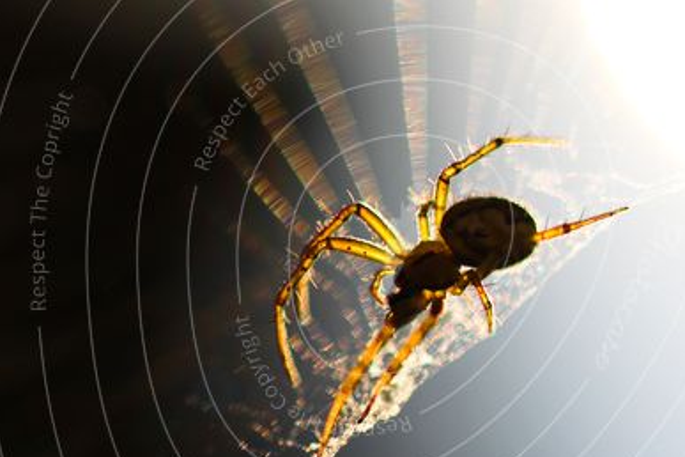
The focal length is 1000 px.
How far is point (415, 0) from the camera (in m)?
0.051
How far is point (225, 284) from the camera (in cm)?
4.9
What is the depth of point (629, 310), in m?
0.055
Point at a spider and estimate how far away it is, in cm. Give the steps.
Pixel: (423, 266)
Opposite edges: (285, 369), (565, 142)
Size in pixels = sqrt((565 - 285)**2 + (369 - 142)**2) = 360 px
Actual size ~ 1.7 cm
Distance from the camera = focal length * actual size / size in pixels = 1000 * 1.7 / 360 = 4.7 cm
